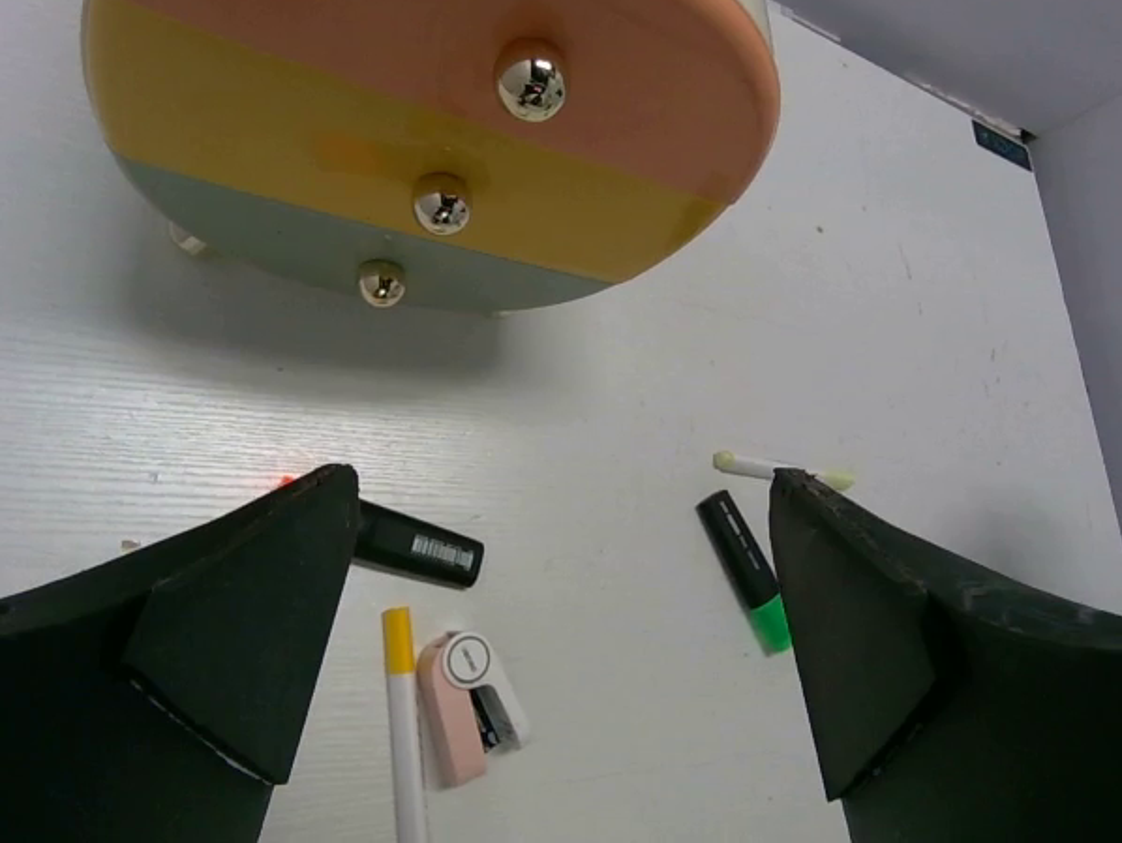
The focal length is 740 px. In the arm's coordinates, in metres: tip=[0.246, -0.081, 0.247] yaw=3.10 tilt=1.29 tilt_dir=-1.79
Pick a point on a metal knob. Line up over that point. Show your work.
Metal knob: at (439, 196)
Going straight down, the gripper lands at: (306, 584)
Error right in the picture ~ -0.002 m
Error up in the picture ~ 0.121 m
Picture right, in the arm's axes = (cos(yaw), sin(yaw)) = (cos(3.10), sin(3.10)) = (-0.999, 0.042)
Picture up, in the arm's axes = (-sin(yaw), cos(yaw)) = (-0.042, -0.999)
Move = error right * picture right + error up * picture up = -0.002 * (-0.999, 0.042) + 0.121 * (-0.042, -0.999) = (-0.003, -0.121) m
Goal = tip + move = (0.246, -0.081) + (-0.003, -0.121) = (0.243, -0.202) m
Length of the move = sqrt((-0.003)**2 + (-0.121)**2) = 0.121 m
Already lined up (within 0.02 m)? 0.121 >= 0.02, so no
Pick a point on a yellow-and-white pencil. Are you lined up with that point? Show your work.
Yellow-and-white pencil: at (398, 628)
Going straight down, the gripper lands at: (306, 584)
Error right in the picture ~ 0.044 m
Error up in the picture ~ -0.018 m
Picture right, in the arm's axes = (cos(yaw), sin(yaw)) = (cos(3.10), sin(3.10)) = (-0.999, 0.042)
Picture up, in the arm's axes = (-sin(yaw), cos(yaw)) = (-0.042, -0.999)
Move = error right * picture right + error up * picture up = 0.044 * (-0.999, 0.042) + (-0.018) * (-0.042, -0.999) = (-0.043, 0.020) m
Goal = tip + move = (0.246, -0.081) + (-0.043, 0.020) = (0.203, -0.061) m
Length of the move = sqrt((-0.043)**2 + 0.020**2) = 0.047 m
Lined up (within 0.02 m)? 0.047 >= 0.02, so no
